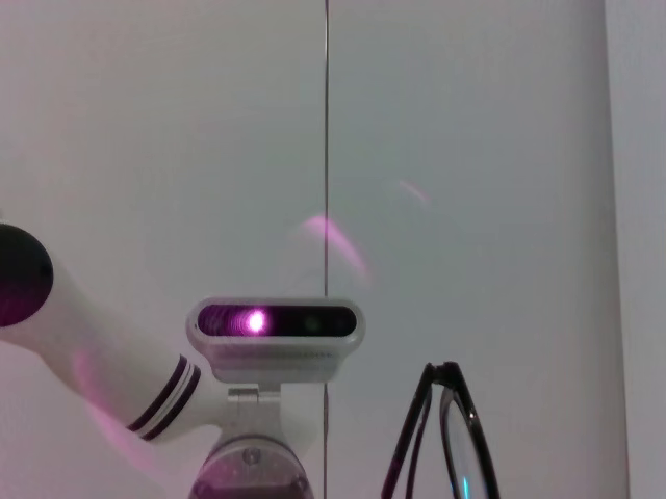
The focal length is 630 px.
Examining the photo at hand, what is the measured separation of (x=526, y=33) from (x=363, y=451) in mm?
539

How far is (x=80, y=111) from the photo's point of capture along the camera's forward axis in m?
0.689

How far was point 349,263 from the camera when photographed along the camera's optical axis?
2.424 ft

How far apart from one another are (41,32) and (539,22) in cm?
57.5

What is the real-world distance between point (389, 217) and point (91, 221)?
0.335 metres

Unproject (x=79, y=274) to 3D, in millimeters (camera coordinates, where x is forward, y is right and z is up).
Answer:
(688, -282, -25)

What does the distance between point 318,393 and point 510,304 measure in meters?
0.257

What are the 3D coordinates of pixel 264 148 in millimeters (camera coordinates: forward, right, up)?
(722, -86, 119)

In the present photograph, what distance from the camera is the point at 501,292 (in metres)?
0.770

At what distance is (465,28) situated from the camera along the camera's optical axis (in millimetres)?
761

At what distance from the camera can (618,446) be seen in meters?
0.794

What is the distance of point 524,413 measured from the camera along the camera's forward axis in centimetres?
77.4

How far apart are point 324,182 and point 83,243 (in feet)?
0.894

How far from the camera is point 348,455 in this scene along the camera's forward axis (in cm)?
73.6

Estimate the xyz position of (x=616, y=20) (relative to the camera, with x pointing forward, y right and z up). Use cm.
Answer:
(76.3, 33.2, 27.8)

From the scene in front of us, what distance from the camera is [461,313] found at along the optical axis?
762 mm

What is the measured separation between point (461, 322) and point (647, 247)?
235 millimetres

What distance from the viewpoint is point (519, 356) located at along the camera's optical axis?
0.773m
